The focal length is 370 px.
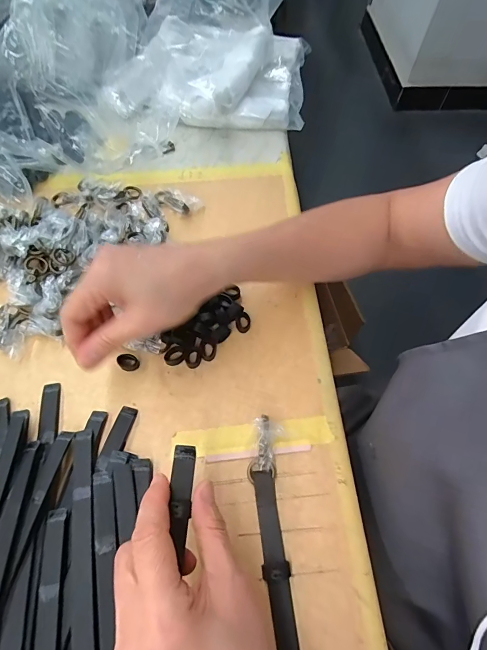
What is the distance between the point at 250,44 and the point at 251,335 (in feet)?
1.488

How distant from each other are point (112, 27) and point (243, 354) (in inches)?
19.25

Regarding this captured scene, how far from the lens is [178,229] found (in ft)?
1.476

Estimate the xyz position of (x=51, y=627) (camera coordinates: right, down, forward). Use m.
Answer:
(-0.130, 0.205, 0.249)

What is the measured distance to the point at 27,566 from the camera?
0.884 feet

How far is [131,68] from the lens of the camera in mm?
523

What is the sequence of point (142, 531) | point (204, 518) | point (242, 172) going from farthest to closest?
point (242, 172) → point (204, 518) → point (142, 531)

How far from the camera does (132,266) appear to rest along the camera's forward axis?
0.271 meters

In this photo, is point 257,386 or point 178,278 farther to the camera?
point 257,386

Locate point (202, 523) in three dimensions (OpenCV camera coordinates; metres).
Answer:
(-0.026, 0.124, 0.230)

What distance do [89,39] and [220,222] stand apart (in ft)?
1.066

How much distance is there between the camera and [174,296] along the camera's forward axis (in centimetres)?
28.3

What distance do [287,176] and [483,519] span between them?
42.9 cm

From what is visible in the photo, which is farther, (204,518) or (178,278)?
(178,278)

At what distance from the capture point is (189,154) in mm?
520

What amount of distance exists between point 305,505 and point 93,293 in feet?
0.774

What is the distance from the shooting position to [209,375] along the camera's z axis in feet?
1.170

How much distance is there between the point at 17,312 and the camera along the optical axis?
38.6 centimetres

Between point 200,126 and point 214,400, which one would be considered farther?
point 200,126

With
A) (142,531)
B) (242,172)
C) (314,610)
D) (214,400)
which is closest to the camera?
(142,531)

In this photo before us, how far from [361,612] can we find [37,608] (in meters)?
0.228

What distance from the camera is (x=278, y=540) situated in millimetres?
285

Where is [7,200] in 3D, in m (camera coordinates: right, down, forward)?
(-0.295, -0.156, 0.458)
